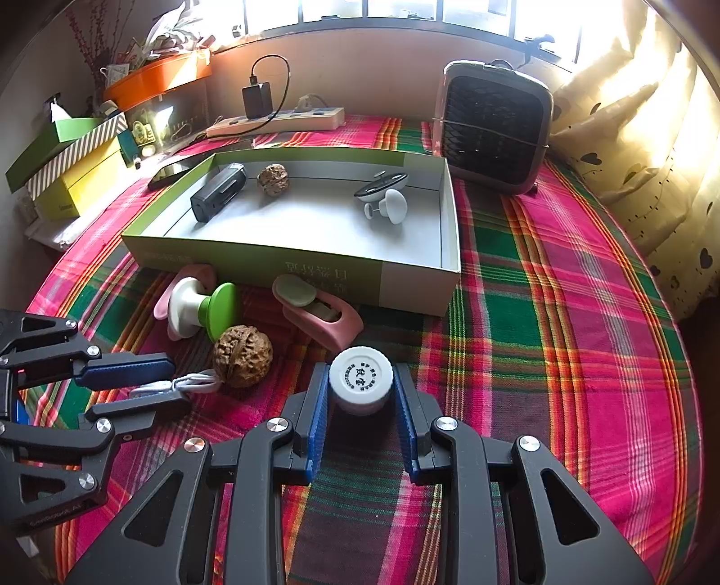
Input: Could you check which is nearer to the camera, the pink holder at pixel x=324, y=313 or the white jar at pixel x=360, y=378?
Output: white jar
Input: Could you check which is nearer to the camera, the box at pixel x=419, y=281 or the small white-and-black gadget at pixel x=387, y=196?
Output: box
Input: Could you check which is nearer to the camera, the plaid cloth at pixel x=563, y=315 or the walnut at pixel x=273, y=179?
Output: plaid cloth
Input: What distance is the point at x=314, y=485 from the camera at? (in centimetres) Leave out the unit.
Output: 9.6
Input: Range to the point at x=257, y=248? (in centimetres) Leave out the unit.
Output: 13.4
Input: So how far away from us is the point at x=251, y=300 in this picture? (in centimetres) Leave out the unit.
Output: 15.7
